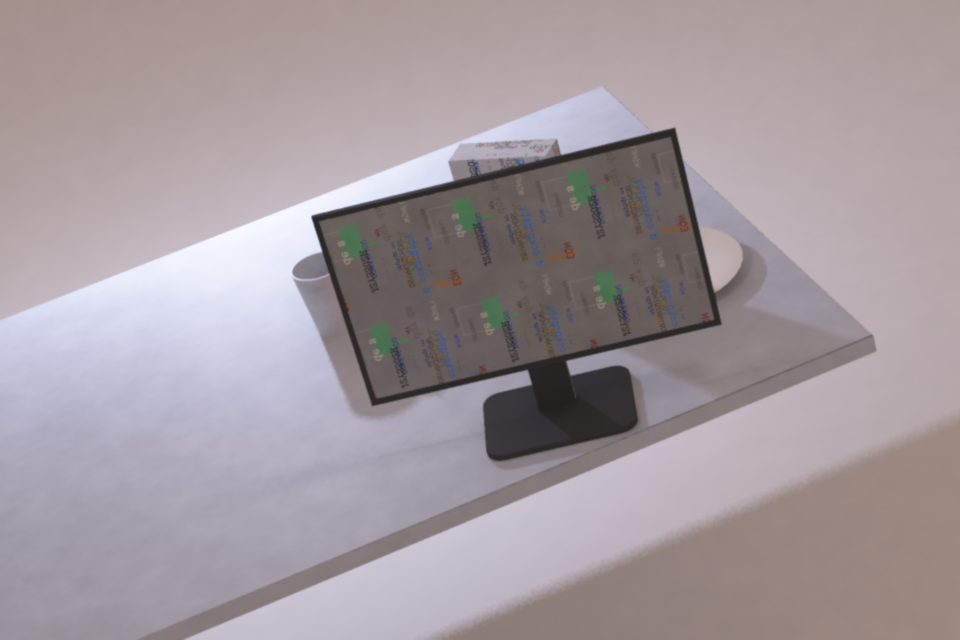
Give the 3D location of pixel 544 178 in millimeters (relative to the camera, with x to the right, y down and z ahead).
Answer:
(88, -192, 3486)

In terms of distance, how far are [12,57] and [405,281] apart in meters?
3.773

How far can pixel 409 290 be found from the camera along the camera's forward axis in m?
3.566

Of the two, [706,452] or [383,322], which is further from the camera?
[706,452]

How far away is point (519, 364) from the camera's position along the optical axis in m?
3.634

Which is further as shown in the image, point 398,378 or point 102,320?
point 102,320

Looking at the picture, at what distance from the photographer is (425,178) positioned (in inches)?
174.28

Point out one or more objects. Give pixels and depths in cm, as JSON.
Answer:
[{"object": "monitor", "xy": [525, 285], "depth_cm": 356.9}]

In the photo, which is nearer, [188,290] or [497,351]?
[497,351]

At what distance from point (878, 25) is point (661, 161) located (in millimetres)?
2571

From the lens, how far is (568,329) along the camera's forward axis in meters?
3.608

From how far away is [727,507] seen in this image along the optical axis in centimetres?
446.8

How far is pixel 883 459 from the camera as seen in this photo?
14.680 feet

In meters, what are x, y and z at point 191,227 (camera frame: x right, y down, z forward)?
(-0.665, -0.213, 5.913)

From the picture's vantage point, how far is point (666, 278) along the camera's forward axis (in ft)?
11.719

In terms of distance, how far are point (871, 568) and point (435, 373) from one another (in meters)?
0.979

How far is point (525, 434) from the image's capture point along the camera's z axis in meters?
3.646

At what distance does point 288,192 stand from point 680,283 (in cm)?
248.5
